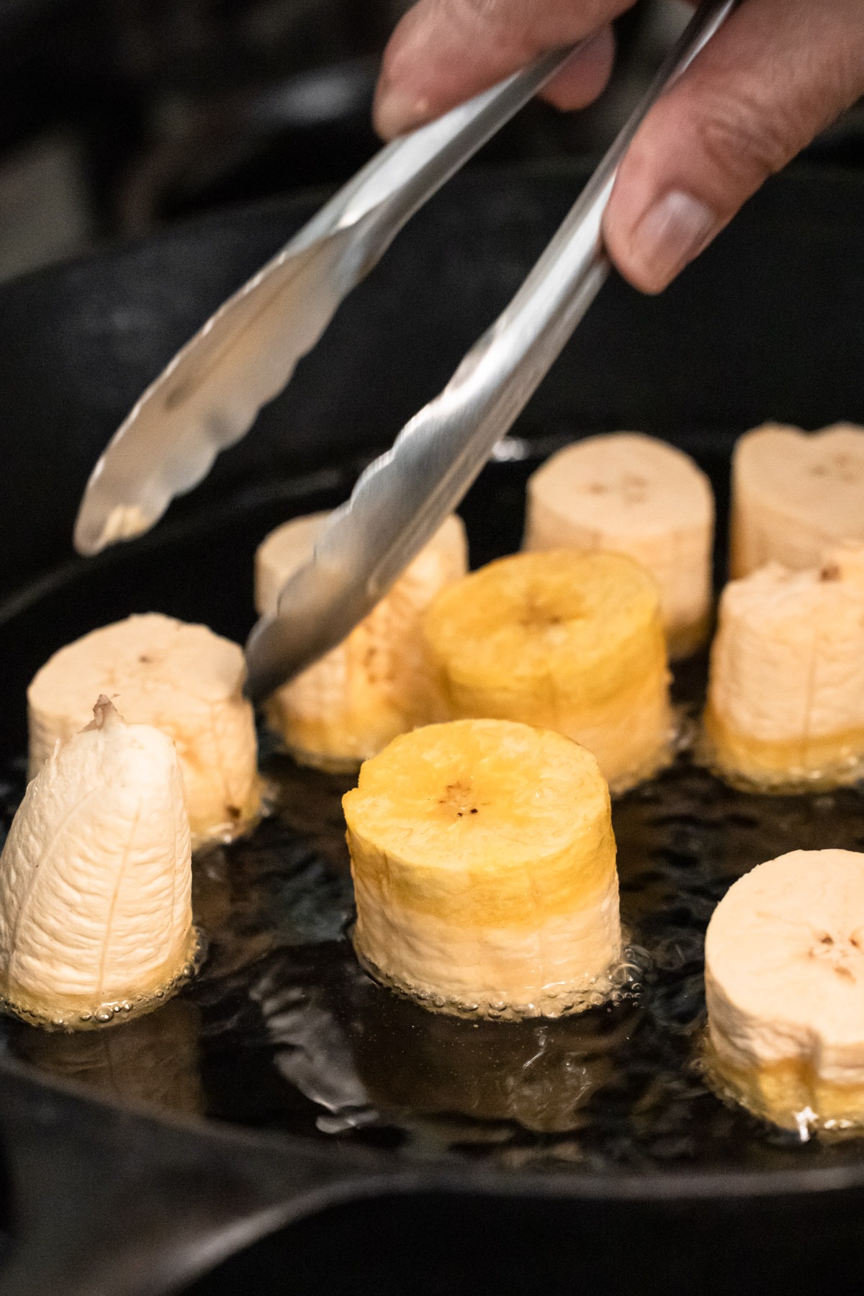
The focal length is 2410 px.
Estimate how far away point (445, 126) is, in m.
0.36
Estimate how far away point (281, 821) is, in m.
0.37
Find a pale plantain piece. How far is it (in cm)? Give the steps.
Location: (484, 871)
Edges: (430, 726), (541, 1014)
Apparent span = sqrt((541 - 430)^2 + (1014 - 726)^2) = 309 px
Actual span ≈ 4.2 cm
Depth = focal length * actual span / apparent span = 2410 * 4.2 / 309 = 32.8 cm
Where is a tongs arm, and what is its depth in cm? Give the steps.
Location: (277, 319)
Edges: (75, 544), (569, 47)
Apparent span = sqrt((569 - 75)^2 + (544 - 47)^2) = 701 px
Actual span ≈ 10.3 cm
Depth = focal length * actual span / apparent span = 2410 * 10.3 / 701 = 35.4 cm
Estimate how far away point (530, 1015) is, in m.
0.33
